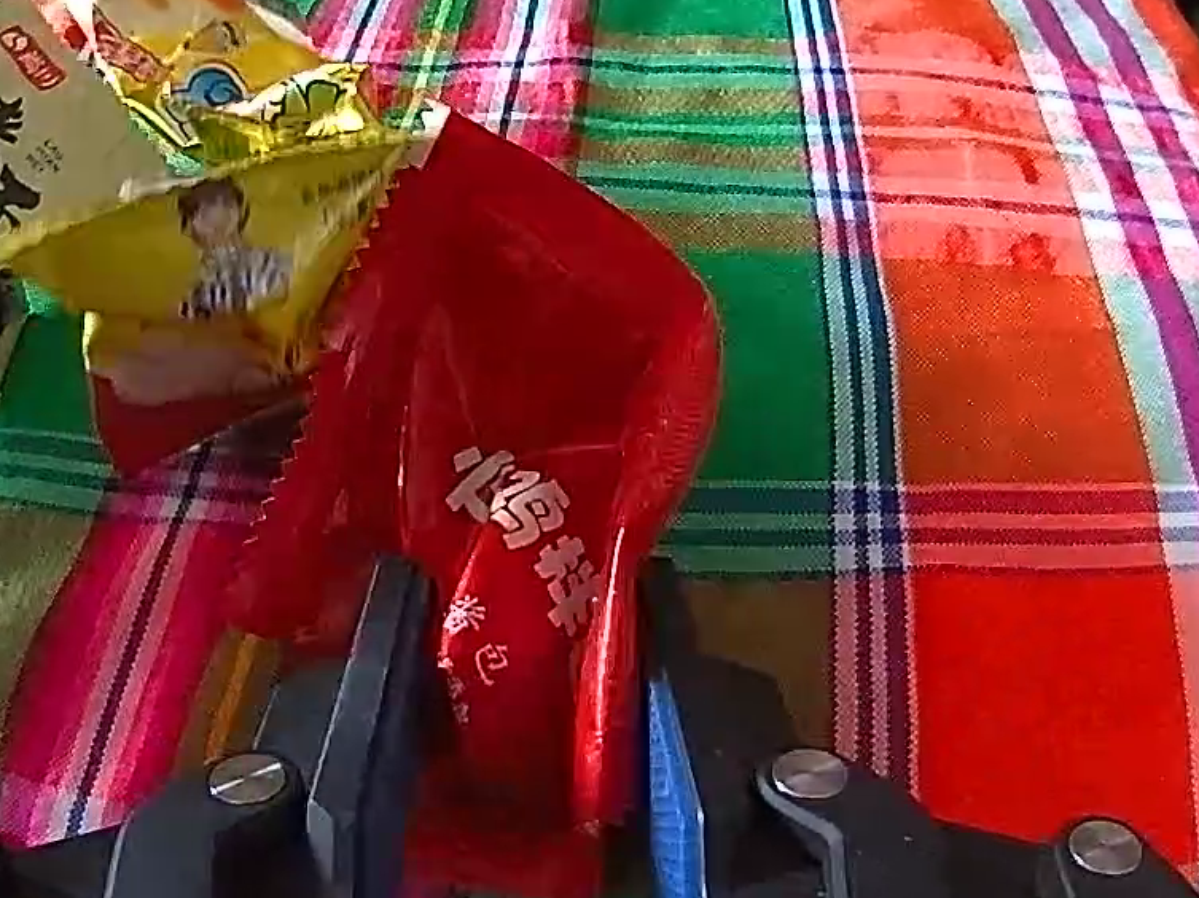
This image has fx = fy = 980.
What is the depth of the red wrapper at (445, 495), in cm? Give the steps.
Real size ≈ 4.2 cm
Endpoints: (297, 445), (641, 561)
Apparent size = √((641 − 297)² + (561 − 445)²) = 363 px
Distance = focal length × real size ÷ apparent size = 980 × 4.2 ÷ 363 = 11.3 cm
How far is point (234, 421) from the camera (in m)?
0.14
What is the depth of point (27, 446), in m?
0.14
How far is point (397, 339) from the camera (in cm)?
11.5
